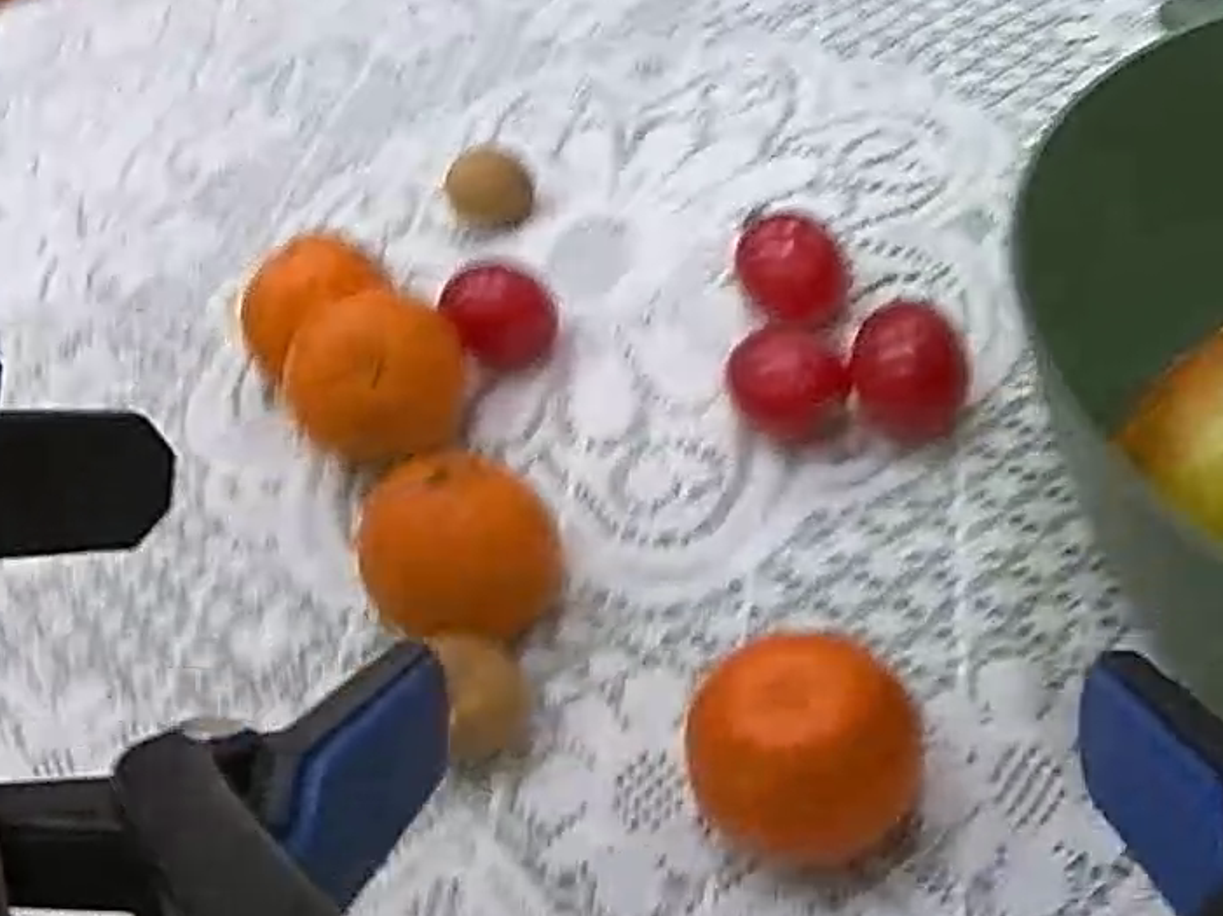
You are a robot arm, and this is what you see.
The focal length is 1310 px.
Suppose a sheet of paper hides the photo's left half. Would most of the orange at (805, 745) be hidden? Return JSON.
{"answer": "no"}
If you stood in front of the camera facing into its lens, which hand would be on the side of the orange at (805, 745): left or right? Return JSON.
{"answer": "left"}
